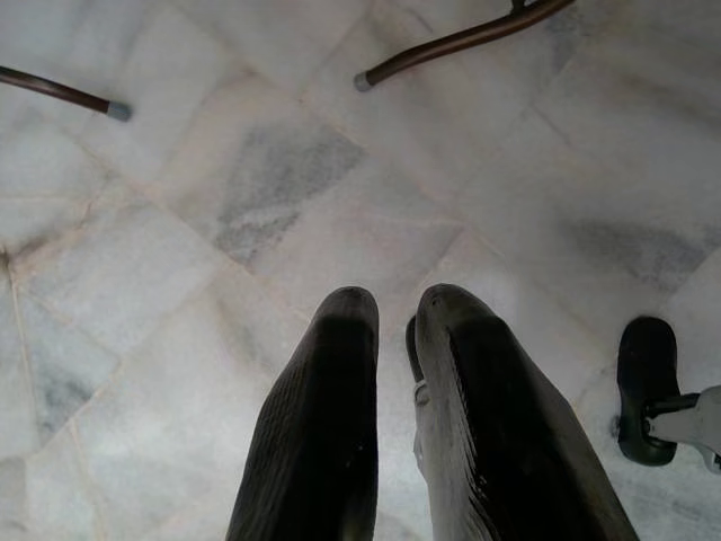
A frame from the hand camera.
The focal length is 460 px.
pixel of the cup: Not in view.
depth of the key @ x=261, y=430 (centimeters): Can't see any key.
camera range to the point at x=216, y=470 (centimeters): 69.2
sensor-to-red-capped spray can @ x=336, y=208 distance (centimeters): Red-capped spray can not visible.
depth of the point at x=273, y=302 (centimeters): 69.5
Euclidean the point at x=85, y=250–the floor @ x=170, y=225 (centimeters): 15.1
